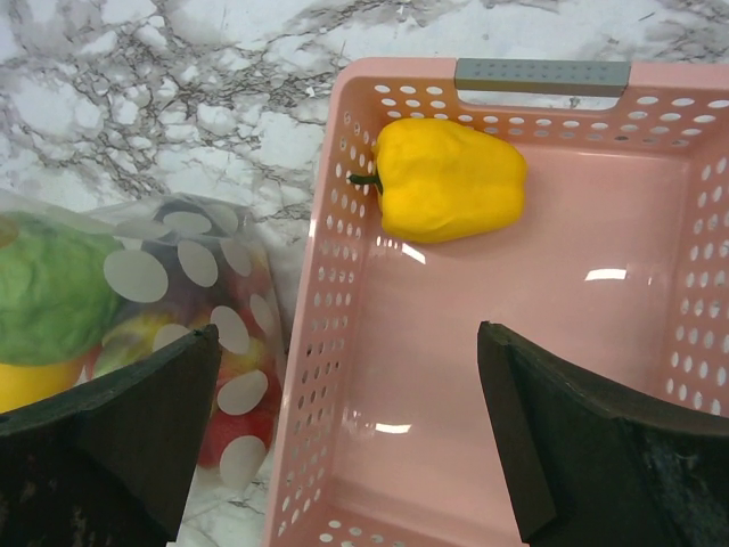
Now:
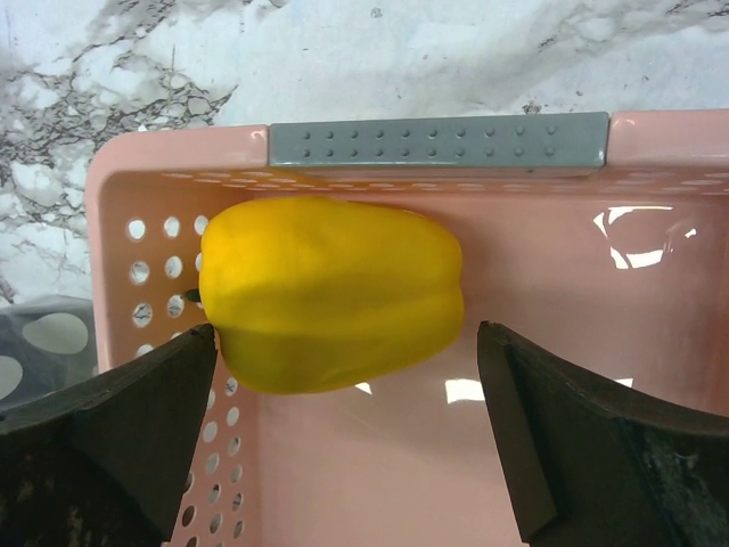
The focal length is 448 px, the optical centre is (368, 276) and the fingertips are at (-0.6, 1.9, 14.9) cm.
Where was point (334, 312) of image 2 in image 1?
[458, 180]
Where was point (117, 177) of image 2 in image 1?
[355, 81]
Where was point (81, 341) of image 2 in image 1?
[235, 225]
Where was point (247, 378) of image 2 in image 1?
[401, 214]
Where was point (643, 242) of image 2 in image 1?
[630, 183]
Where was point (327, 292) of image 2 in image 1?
[458, 166]
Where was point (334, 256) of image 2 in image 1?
[464, 147]
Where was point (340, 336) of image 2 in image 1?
[459, 196]
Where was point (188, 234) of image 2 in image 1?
[361, 139]
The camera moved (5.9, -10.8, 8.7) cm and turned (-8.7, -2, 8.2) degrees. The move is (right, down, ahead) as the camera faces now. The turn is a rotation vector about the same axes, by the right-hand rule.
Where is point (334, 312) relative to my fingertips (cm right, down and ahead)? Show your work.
Same point in image 1: (458, 180)
Lens distortion: small
Without the rotation = (458, 180) rotated by (8.7, 2, -8.2) degrees = (459, 91)
Parallax in y = 91 − 312 = -221 px
Pixels from centre = 91 − 276 = -185 px
Depth = (focal length × move down − pixels from centre × move ahead) / parallax = (448 × (-10.8) − (-185) × 8.7) / (-221) = (-4838.4 − (-1609.5)) / (-221) = -3228.9 / (-221) = 14.6 cm
Right of the camera = (x − centre x) × depth / focal length = (334 − 368) × 14.6 / 448 = -1.1 cm
Down from the camera = (y − centre y) × depth / focal length = (312 − 276) × 14.6 / 448 = 1.2 cm
From the fingertips = (right, down, depth) − fingertips = (-1.1, 1.2, 14.6) − (-0.6, 1.9, 14.9) = (-0.5, -0.7, -0.3) cm
Is that point where the fingertips would close? yes
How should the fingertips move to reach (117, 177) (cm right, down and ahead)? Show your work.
Same point in image 1: (355, 81)
Lens distortion: small
Without the rotation = (355, 81) rotated by (8.7, 2, -8.2) degrees = (335, -3)
Parallax in x = 335 − 117 = 218 px
Pixels from centre = 335 − 368 = -33 px
Depth = (focal length × move right − pixels from centre × move ahead) / parallax = (448 × 5.9 − (-33) × 8.7) / 218 = (2643.2 − (-287.1)) / 218 = 2930.3 / 218 = 13.4 cm
Right of the camera = (x − centre x) × depth / focal length = (117 − 368) × 13.4 / 448 = -7.5 cm
Down from the camera = (y − centre y) × depth / focal length = (177 − 276) × 13.4 / 448 = -3.0 cm
From the fingertips = (right, down, depth) − fingertips = (-7.5, -3.0, 13.4) − (-0.6, 1.9, 14.9) = (-6.9, -4.9, -1.5) cm
Is that point where the fingertips would close? no
